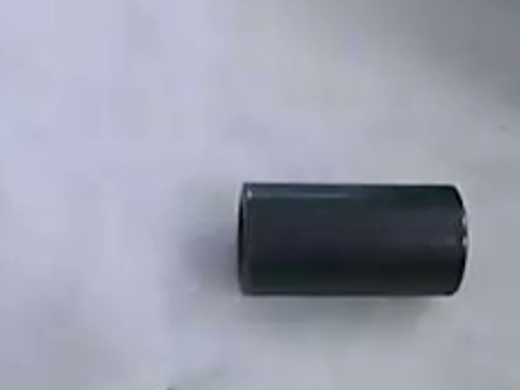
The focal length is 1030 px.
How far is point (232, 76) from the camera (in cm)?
18.3
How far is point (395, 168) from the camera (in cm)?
17.8
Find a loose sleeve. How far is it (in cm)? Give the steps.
Pixel: (351, 239)
Edges: (237, 239), (466, 242)
Size in pixels = sqrt((466 - 237)**2 + (242 - 239)**2) = 229 px
True size ~ 3.5 cm
Distance from the camera = focal length * true size / size in pixels = 1030 * 3.5 / 229 = 15.7 cm
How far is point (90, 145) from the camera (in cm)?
17.5
